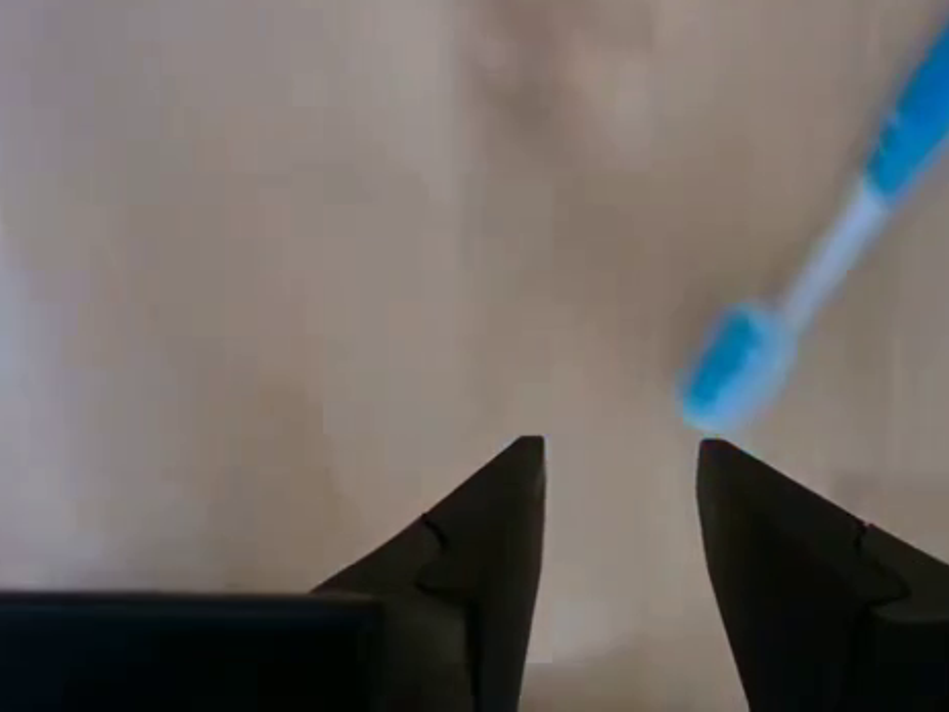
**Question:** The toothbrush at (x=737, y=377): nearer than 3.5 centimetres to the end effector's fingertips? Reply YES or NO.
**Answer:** NO

